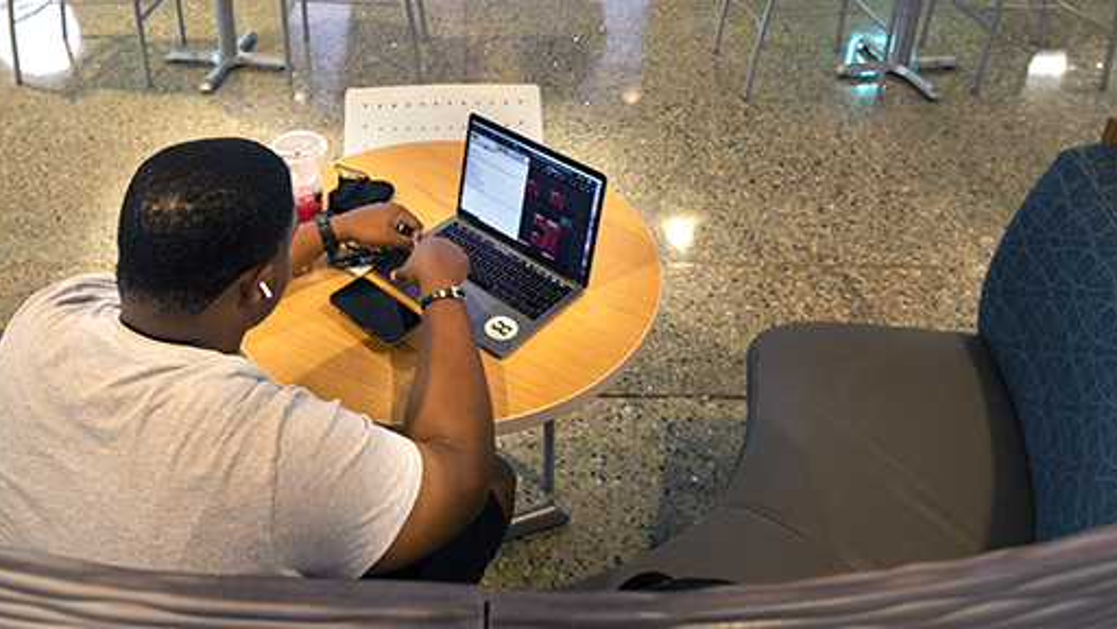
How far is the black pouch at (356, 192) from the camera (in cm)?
211.9
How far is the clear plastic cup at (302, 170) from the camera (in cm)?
206.2
